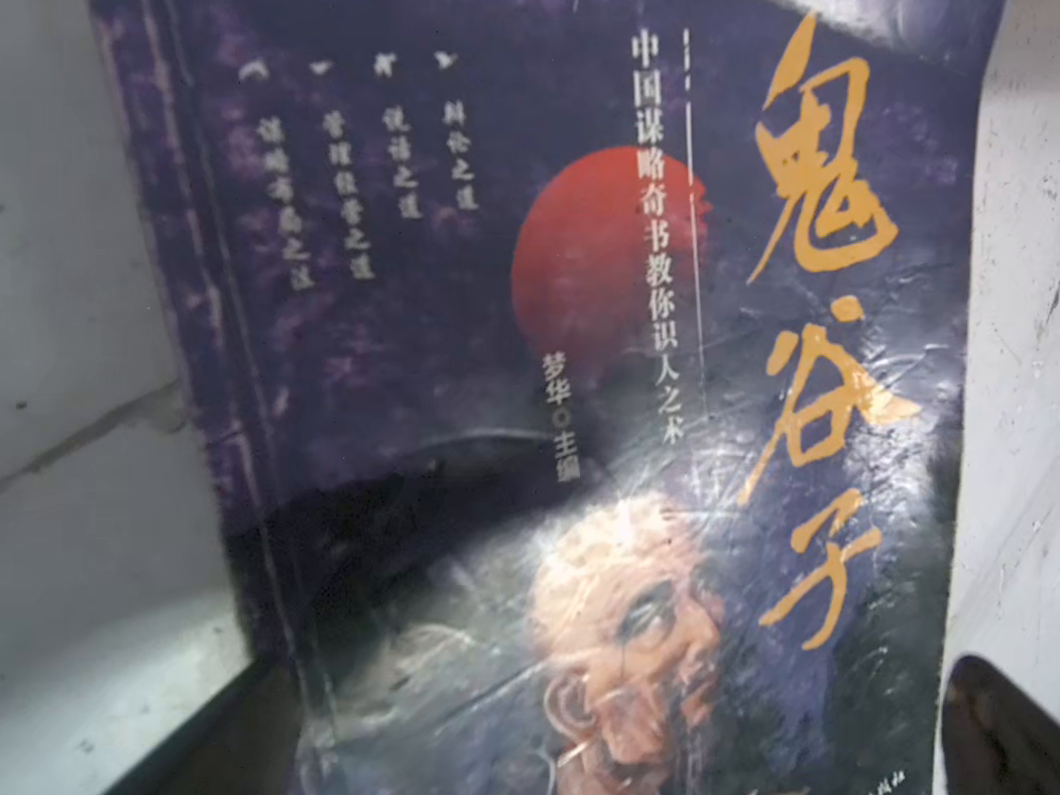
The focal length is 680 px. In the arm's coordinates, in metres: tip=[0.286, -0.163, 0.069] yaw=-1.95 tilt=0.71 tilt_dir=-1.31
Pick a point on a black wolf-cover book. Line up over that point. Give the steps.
Black wolf-cover book: pixel (554, 169)
Going straight down, the gripper lands at: (529, 619)
Offset right in the picture ≈ 0.002 m
Offset up in the picture ≈ 0.071 m
Picture right, in the arm's axes = (cos(yaw), sin(yaw)) = (cos(-1.95), sin(-1.95)) = (-0.370, -0.929)
Picture up, in the arm's axes = (-sin(yaw), cos(yaw)) = (0.929, -0.370)
Move = offset right * picture right + offset up * picture up = 0.002 * (-0.370, -0.929) + 0.071 * (0.929, -0.370) = (0.065, -0.028) m
Goal = tip + move = (0.286, -0.163) + (0.065, -0.028) = (0.351, -0.191) m
Distance to move = sqrt(0.065^2 + (-0.028)^2) = 0.071 m
Already lined up (within 0.02 m)? 0.071 >= 0.02, so no
